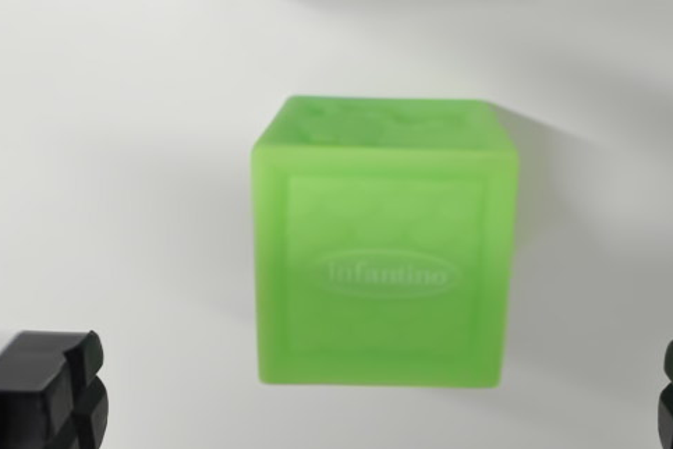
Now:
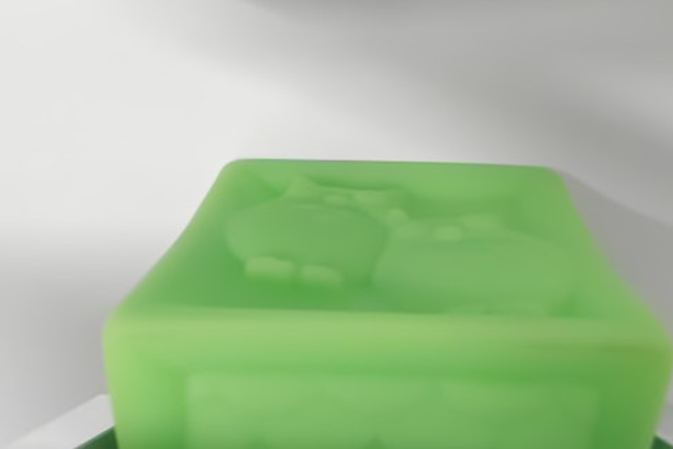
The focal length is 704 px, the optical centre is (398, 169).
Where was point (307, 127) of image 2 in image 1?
[330, 75]
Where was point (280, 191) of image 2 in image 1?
[317, 108]
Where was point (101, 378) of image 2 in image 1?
[201, 237]
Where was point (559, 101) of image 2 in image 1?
[482, 58]
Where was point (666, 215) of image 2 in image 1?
[550, 129]
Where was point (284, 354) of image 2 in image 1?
[327, 169]
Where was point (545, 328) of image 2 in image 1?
[452, 156]
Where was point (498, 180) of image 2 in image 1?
[443, 103]
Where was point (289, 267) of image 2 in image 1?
[326, 136]
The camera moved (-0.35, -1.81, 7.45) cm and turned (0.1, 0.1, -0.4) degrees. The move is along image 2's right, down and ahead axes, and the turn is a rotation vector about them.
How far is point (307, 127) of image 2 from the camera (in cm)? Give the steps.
Same point in image 1: (330, 75)
Lens distortion: small
With the camera's turn undone = (330, 75) rotated by (-0.1, -0.1, 0.4) degrees = (329, 76)
Disparity in y = 76 - 127 = -51 px
Pixels from centre = 76 - 169 = -93 px
Depth = (focal length · move down - pixels from centre · move ahead) / disparity = (704 · (-1.81) - (-93) · 7.45) / (-51) = (-1274.24 - (-692.85)) / (-51) = -581.39 / (-51) = 11.4 cm
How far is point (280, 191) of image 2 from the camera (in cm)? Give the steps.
Same point in image 1: (317, 108)
Lens distortion: small
With the camera's turn undone = (317, 108) rotated by (-0.1, -0.1, 0.4) degrees = (316, 109)
Disparity in y = 109 - 191 = -82 px
Pixels from centre = 109 - 169 = -60 px
Depth = (focal length · move down - pixels from centre · move ahead) / disparity = (704 · (-1.81) - (-60) · 7.45) / (-82) = (-1274.24 - (-447)) / (-82) = -827.24 / (-82) = 10.1 cm
